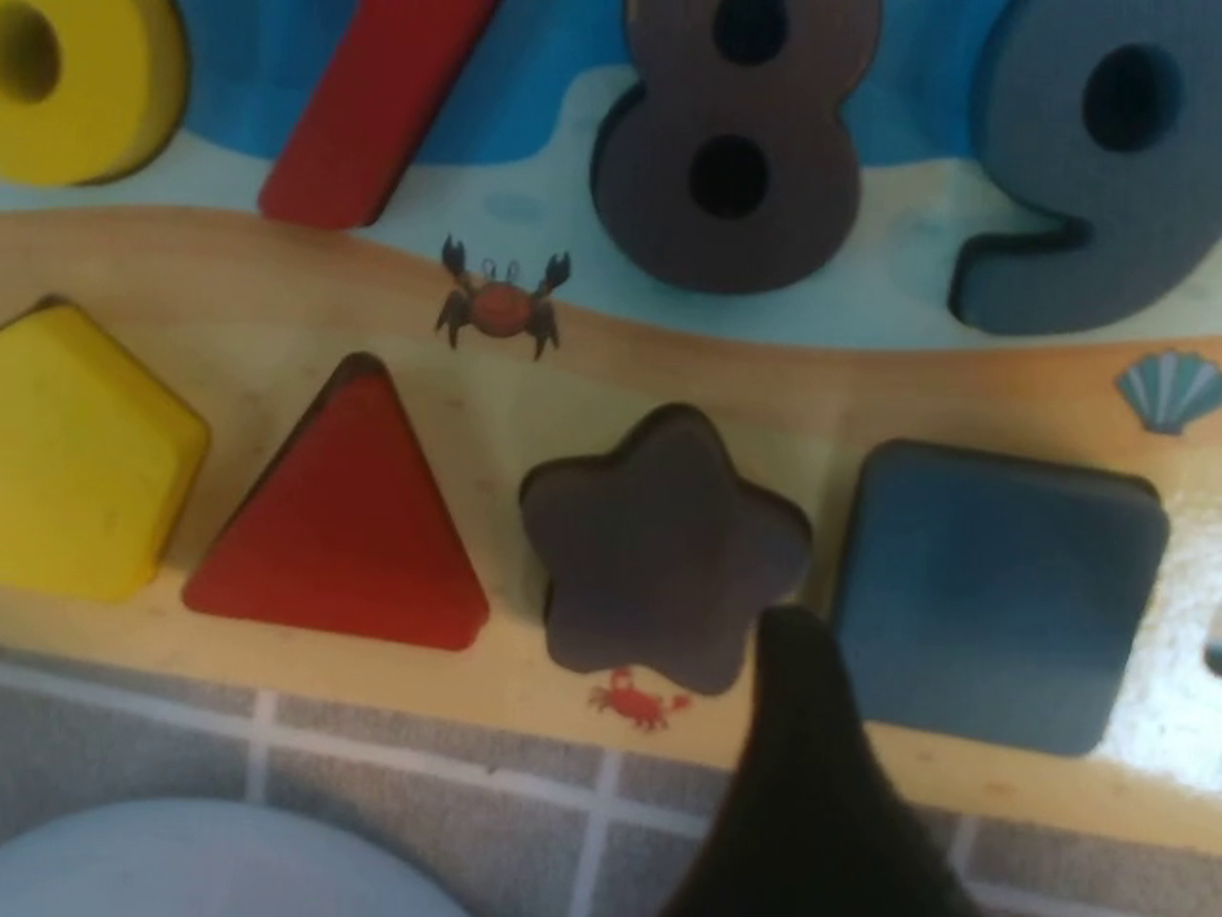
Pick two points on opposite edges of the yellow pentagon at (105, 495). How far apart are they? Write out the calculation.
Real span ≈ 3.4 cm
Opposite edges: (105, 333), (105, 600)
Span in the image = 600 - 333 = 267 px
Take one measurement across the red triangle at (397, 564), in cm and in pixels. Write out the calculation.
Real span ≈ 3.4 cm
Opposite edges: (265, 471), (482, 624)
Span in the image = √((482 - 265)² + (624 - 471)²) = 266 px
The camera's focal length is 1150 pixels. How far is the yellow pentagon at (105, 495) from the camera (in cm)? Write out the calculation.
Depth = focal length · real span / span in the image = 1150 · 3.4 / 267 = 14.6 cm
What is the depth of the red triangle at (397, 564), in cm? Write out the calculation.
Depth = focal length · real span / span in the image = 1150 · 3.4 / 266 = 14.7 cm
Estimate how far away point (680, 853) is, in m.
0.164
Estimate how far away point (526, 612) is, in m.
0.152
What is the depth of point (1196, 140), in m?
0.128
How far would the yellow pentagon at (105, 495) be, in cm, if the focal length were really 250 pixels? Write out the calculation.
Depth = focal length · real span / span in the image = 250 · 3.4 / 267 = 3.2 cm
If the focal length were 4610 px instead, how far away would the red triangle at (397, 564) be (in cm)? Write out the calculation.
Depth = focal length · real span / span in the image = 4610 · 3.4 / 266 = 58.9 cm
